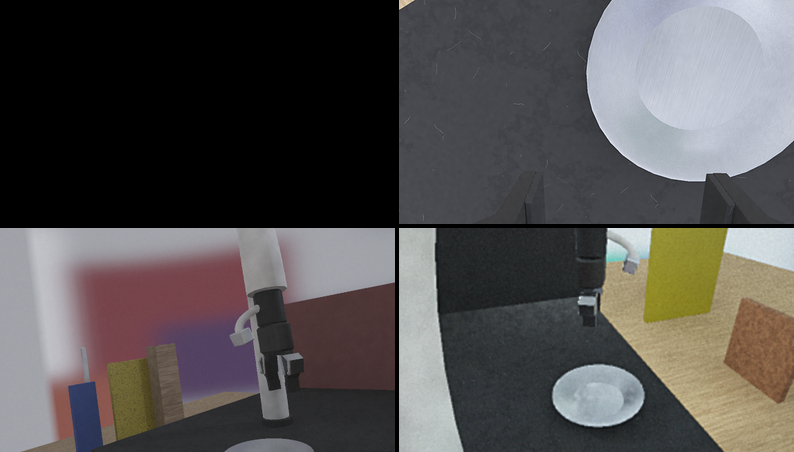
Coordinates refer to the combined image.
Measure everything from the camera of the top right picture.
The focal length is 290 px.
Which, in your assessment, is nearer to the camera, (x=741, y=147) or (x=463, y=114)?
(x=741, y=147)

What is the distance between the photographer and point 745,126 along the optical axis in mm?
246

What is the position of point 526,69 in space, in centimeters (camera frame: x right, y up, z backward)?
(-6.0, 3.7, -25.1)

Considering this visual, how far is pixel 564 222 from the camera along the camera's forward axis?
0.299 metres

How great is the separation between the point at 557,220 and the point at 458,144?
0.405ft

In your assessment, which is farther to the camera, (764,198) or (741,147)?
(764,198)

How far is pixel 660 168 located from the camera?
249 millimetres

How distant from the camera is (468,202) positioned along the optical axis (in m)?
0.299

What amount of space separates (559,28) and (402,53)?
0.140m

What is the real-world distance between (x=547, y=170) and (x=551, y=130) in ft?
0.135

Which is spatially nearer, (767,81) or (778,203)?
(767,81)

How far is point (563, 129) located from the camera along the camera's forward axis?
26.6cm

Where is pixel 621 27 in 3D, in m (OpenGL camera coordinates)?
(0.019, 0.064, -0.221)

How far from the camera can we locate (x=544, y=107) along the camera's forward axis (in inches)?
10.28

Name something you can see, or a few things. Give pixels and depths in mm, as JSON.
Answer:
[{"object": "plate", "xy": [694, 83], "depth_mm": 242}]

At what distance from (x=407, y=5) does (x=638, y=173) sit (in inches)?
9.70

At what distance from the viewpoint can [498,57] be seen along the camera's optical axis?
0.818 feet

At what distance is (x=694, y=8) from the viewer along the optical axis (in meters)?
0.224
